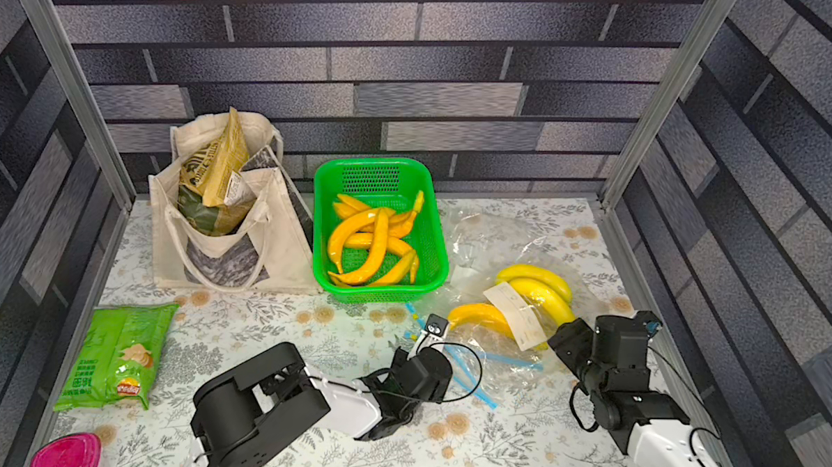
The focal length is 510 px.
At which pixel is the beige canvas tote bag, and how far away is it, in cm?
(268, 248), 92.0 cm
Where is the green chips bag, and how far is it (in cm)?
(120, 351), 90.5 cm
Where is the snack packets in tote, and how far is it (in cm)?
(207, 169), 94.9 cm
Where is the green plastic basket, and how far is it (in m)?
(387, 184), 1.215 m
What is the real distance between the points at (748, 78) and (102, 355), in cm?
120.6
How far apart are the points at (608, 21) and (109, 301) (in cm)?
112.3
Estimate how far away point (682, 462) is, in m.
0.527
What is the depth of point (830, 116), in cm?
69.9
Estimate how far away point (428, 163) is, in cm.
121.2
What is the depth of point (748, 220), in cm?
84.0
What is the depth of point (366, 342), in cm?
98.9
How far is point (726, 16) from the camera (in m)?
0.896
